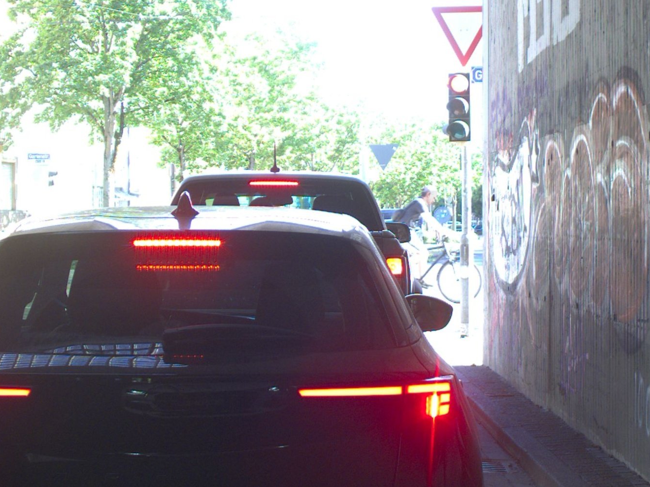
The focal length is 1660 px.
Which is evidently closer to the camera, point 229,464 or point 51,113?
point 229,464

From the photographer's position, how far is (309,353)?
4409mm

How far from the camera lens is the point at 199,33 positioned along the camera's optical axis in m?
57.5

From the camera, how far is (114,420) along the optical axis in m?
4.27

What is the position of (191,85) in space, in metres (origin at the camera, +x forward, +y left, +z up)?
(60.85, 4.91, 5.75)

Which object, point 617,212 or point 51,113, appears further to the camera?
point 51,113

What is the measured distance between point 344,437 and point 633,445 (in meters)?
5.45

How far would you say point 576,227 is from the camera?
1136 centimetres

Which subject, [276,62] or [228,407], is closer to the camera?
[228,407]

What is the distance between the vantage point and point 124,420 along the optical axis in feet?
14.1

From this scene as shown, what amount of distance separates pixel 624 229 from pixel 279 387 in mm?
5700

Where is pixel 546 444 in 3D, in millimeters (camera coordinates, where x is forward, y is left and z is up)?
(10573, -1407, -1272)

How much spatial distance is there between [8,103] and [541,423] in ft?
183

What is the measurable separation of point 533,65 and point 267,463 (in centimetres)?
957

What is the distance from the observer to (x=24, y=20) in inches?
2658

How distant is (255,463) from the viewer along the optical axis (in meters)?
4.33

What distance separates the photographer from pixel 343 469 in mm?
4361

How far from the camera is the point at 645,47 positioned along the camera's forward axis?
29.7 feet

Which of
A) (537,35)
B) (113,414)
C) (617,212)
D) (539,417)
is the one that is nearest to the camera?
(113,414)

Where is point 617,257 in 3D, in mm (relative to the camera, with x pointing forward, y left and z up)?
(9900, -1745, -85)

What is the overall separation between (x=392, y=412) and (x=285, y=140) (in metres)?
73.9

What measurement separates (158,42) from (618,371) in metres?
50.6

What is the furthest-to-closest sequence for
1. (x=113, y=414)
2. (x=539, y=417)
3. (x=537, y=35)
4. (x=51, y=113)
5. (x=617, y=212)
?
(x=51, y=113), (x=537, y=35), (x=539, y=417), (x=617, y=212), (x=113, y=414)
